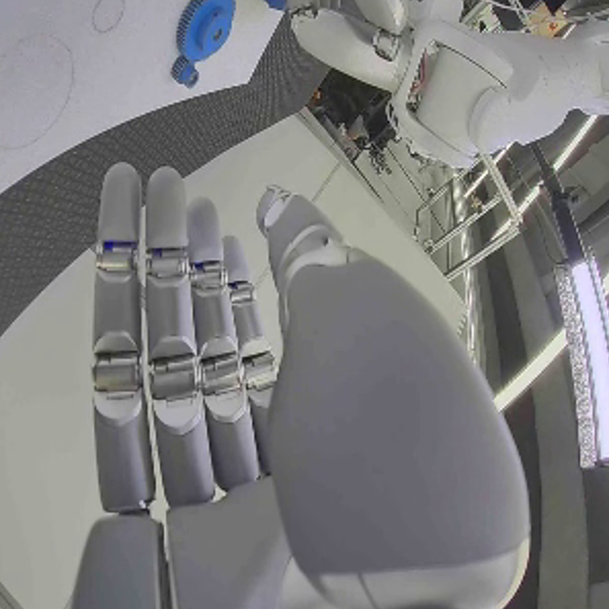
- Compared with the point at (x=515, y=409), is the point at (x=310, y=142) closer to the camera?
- yep
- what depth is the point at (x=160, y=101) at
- 0.20 metres
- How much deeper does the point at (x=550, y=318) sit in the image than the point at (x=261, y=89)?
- 1.85 metres
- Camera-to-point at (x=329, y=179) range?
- 1.25 metres
